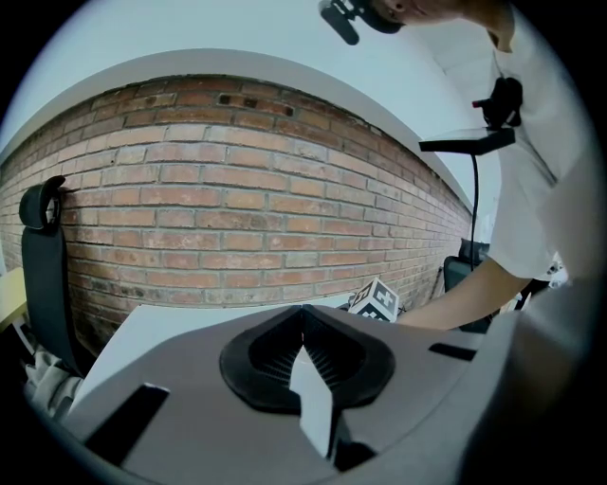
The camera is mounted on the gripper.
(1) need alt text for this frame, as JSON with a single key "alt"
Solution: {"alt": "Fisheye view from a gripper facing a brick wall, with a person in a white top reaching in from the right"}
(2) Is it the case that the brick wall at <237, 188> is closer to the camera than the spot at pixel <413, 289>?
Solution: yes
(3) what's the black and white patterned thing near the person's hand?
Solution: a cube with marker patterns
(4) Please determine how far apart the brick wall at <237, 188> and the spot at pixel <174, 271> are. Answer in a sentence.
Solution: My estimate is 29.6 centimeters.
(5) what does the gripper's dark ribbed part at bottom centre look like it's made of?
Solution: It looks like black rubber or plastic.
(6) How much distance separates the camera from the spot at pixel <330, 368>? Tell me briefly.
Solution: Roughly 7.3 centimeters from the viewpoint.
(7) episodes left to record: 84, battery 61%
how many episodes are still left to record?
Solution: 84 episodes
